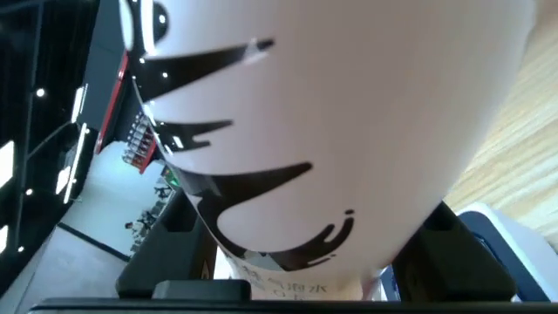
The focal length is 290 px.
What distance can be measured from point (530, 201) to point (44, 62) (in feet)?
13.549

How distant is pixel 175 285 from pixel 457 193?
0.292 m

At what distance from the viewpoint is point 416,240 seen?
0.259ft

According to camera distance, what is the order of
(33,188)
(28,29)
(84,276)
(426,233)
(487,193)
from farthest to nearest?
(33,188) → (28,29) → (84,276) → (487,193) → (426,233)

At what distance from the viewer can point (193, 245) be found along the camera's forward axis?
76 millimetres

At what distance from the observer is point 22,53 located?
9.255 ft

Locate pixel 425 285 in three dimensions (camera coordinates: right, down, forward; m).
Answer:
(0.039, 0.034, 0.074)

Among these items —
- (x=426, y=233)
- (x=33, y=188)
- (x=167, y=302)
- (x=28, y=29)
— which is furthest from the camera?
(x=33, y=188)

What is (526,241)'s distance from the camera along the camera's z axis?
0.166 meters

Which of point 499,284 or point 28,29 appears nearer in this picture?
point 499,284

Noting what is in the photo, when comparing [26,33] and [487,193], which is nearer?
[487,193]

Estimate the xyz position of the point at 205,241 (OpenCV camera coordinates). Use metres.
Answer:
(-0.021, 0.024, 0.082)

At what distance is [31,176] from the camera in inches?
141.46

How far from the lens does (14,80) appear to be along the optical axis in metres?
2.853

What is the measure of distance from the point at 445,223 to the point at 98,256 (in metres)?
0.733

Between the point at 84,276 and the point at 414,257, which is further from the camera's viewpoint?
the point at 84,276

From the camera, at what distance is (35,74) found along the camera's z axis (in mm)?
3050

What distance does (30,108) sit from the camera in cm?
317.5

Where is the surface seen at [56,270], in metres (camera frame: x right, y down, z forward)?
(-0.509, 0.262, 0.655)

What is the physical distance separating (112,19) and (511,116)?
224.2 cm

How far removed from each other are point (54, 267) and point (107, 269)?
0.427 ft

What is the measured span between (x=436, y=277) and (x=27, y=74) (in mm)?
4025

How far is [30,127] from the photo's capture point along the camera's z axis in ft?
10.763
